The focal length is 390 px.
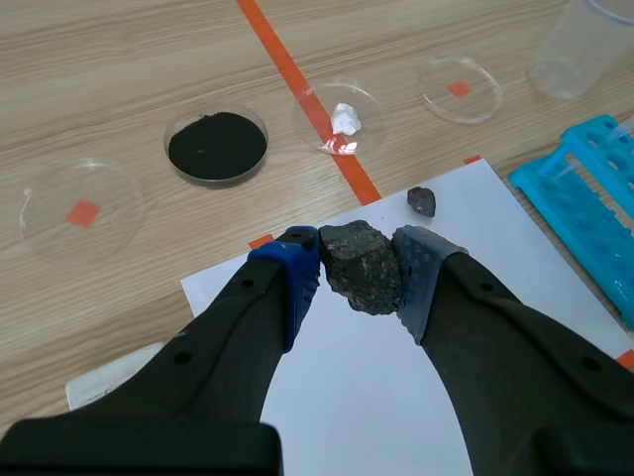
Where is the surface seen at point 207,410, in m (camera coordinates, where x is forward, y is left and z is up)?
(0.071, 0.021, -0.030)

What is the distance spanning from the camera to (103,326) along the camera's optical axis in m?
0.261

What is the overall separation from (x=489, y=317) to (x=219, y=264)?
0.230 meters

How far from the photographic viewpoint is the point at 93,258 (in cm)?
28.1

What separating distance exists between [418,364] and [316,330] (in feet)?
0.249

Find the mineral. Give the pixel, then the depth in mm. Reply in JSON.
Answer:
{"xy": [364, 270], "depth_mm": 127}

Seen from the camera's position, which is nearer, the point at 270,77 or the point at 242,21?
the point at 270,77

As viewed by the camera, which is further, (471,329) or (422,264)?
(422,264)

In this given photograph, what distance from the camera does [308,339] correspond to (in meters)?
0.274

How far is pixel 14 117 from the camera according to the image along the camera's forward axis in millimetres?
325

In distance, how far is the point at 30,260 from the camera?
10.80 inches

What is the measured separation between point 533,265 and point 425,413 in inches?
6.16

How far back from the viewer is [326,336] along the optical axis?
27.6cm

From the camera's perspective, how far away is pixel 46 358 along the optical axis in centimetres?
24.8

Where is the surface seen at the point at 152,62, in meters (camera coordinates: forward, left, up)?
(0.372, 0.162, 0.176)

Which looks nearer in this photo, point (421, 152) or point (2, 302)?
point (2, 302)

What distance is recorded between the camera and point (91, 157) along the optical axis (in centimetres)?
31.8

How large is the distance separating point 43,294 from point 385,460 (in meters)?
0.255
